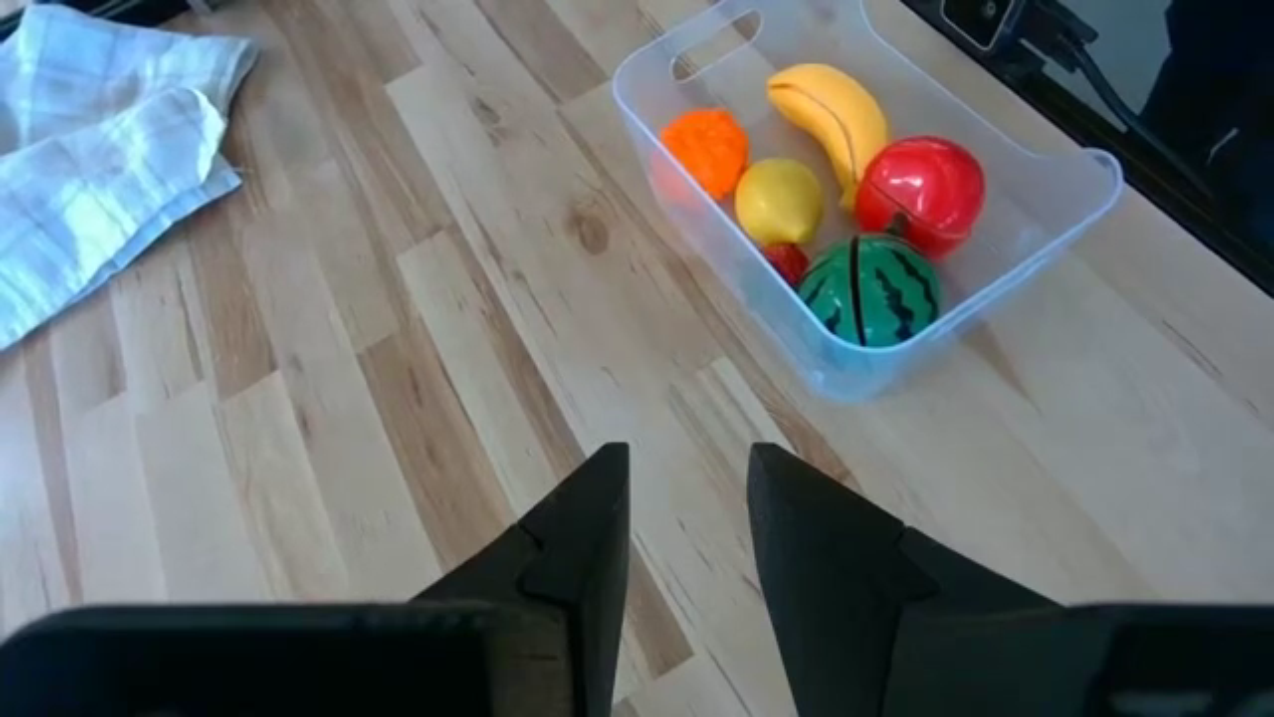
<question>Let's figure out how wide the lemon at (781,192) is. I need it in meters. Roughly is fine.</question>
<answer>Roughly 0.04 m</answer>
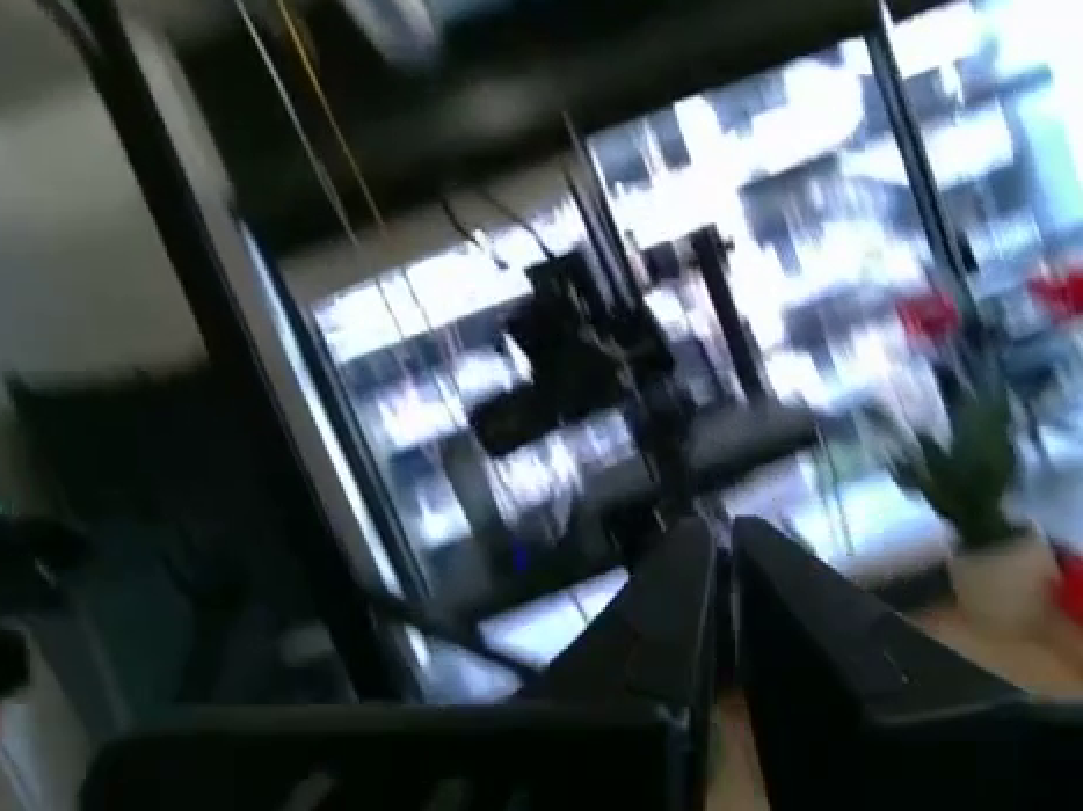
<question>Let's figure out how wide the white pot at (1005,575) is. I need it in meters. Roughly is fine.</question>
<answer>Roughly 0.10 m</answer>
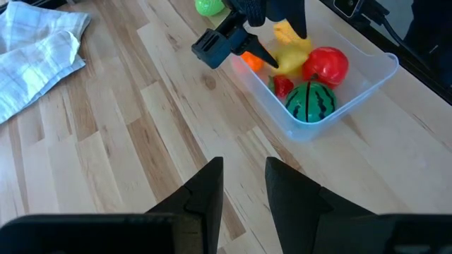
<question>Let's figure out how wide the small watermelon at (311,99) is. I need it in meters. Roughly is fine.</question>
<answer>Roughly 0.05 m</answer>
